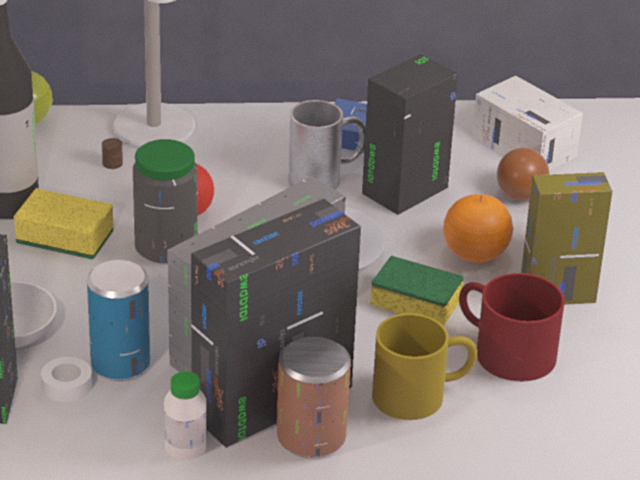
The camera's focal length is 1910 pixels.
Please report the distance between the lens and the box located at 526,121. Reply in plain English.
The box located at 526,121 sits 2.44 meters from the camera.
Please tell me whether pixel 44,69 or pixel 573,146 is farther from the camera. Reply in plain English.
Seen from the camera, of pixel 44,69 and pixel 573,146 the further one is pixel 44,69.
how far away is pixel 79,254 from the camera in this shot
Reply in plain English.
Measured from the camera, pixel 79,254 is 2.28 meters away.
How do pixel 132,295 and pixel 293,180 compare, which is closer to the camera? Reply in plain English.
Pixel 132,295 and pixel 293,180 differ in depth, and the closer of them is pixel 132,295.
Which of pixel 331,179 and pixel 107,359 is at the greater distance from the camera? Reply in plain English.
Between pixel 331,179 and pixel 107,359, the object deeper in the scene is pixel 331,179.
